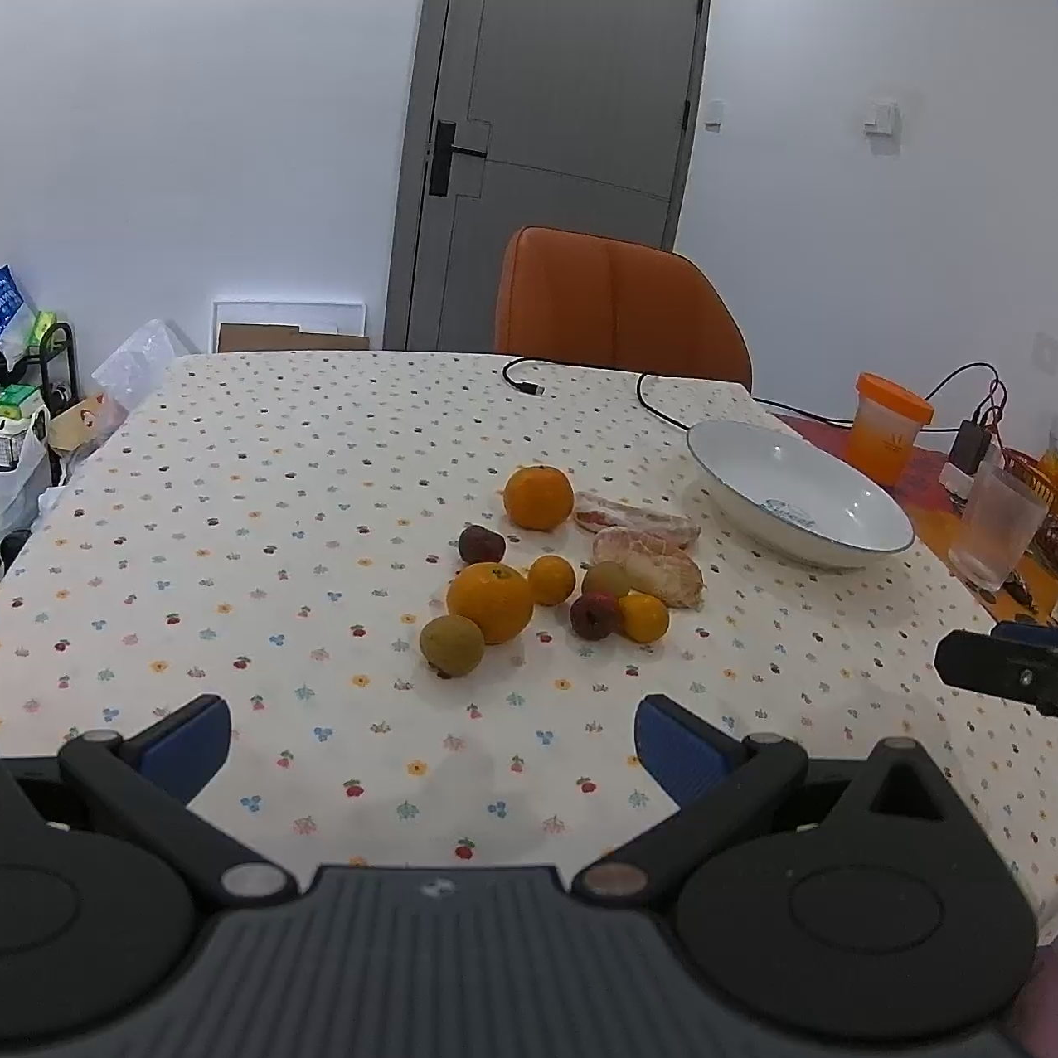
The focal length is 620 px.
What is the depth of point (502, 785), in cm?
22.3
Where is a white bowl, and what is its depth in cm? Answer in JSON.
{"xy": [780, 488], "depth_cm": 47.7}
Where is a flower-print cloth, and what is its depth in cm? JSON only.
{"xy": [255, 544], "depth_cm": 33.4}
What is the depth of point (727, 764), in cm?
9.5
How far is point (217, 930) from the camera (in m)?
0.05
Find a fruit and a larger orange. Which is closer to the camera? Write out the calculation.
Fruit: at (541, 499), depth ≈ 36.8 cm
Larger orange: at (485, 593), depth ≈ 27.6 cm
Compare the depths: 27.6 < 36.8
Closer: larger orange
